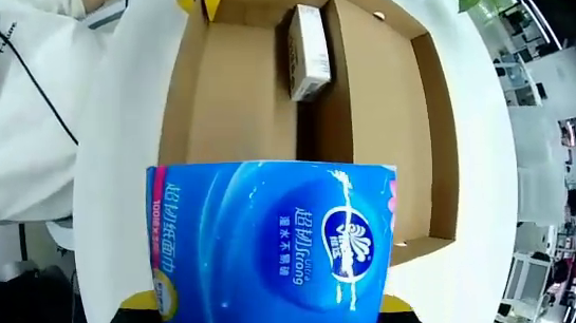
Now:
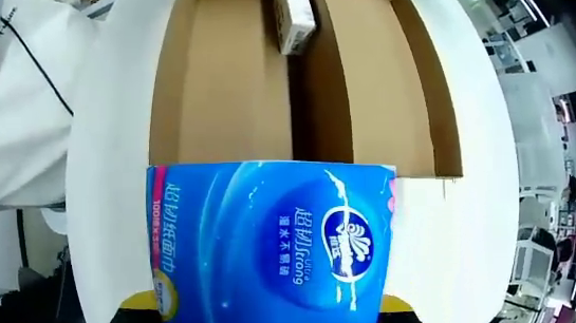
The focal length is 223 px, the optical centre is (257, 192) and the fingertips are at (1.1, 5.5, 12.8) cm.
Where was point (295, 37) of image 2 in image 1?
[307, 87]
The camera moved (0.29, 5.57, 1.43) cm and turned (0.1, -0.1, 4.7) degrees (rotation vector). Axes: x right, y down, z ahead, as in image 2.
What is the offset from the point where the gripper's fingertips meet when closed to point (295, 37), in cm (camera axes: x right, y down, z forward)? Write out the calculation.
In image 1: (307, 87)
Lens distortion: too large to triangulate
Depth by eye ~ 20.7 cm
Right of the camera ~ 4.3 cm
Down from the camera ~ -17.8 cm
Offset = (right, down, depth) - fingertips = (4.3, -17.8, 20.7) - (1.1, 5.5, 12.8) = (3.2, -23.3, 7.9) cm
Between the fingers? no
